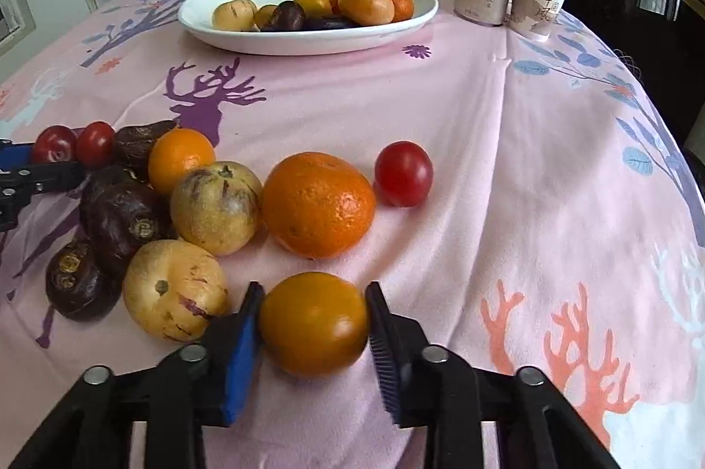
Prompt: If you number the objects in this photo along a horizontal line so that the tan round fruit @ (174,286) gets a larger number than the cherry tomato @ (54,146), do you start counting from the right or left?
Response: Left.

Prompt: If you reflected this image in a mirror held along its side edge, would the reflection show the tan round fruit @ (174,286) to the left or right of the cherry tomato @ (54,146)?
Response: Left.

